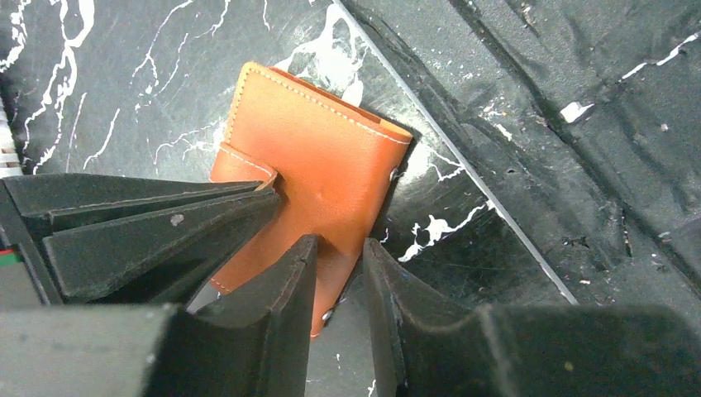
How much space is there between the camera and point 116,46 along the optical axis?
196 millimetres

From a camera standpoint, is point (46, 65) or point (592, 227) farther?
point (46, 65)

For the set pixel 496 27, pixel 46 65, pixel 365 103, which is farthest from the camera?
pixel 46 65

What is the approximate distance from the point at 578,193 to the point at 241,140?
13.8cm

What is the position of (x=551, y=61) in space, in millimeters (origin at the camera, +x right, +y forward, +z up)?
(71, 121, 48)

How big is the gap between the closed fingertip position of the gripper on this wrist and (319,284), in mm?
23

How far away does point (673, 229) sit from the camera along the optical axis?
11.7 cm

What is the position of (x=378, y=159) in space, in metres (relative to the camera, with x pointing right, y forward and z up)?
(0.013, 0.138, 0.016)

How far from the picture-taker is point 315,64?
0.152 m

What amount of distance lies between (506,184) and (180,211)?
0.389 ft

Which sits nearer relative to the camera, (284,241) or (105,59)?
(284,241)

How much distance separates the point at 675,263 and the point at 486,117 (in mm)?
80

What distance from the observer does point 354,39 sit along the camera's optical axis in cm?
14.3

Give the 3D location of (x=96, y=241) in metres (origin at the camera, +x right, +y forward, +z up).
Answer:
(-0.067, 0.095, -0.011)

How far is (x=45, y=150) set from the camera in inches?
9.44

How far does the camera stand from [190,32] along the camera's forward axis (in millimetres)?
174

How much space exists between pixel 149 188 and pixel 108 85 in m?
0.125

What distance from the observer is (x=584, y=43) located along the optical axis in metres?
0.117

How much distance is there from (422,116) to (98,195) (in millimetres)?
114

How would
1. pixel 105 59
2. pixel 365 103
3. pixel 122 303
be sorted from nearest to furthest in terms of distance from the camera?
pixel 122 303 → pixel 365 103 → pixel 105 59

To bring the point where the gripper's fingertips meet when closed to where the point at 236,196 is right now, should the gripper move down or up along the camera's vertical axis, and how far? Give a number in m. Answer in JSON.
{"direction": "up", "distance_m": 0.020}

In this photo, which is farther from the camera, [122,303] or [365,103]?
[365,103]

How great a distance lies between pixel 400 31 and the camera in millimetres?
145

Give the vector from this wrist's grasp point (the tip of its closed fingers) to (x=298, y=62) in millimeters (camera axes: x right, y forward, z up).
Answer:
(-17, 5, 78)

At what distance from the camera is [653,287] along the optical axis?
123mm

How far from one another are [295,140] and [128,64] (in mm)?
119

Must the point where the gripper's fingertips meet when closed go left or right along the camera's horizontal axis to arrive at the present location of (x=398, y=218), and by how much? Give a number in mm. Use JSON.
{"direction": "right", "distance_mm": 25}
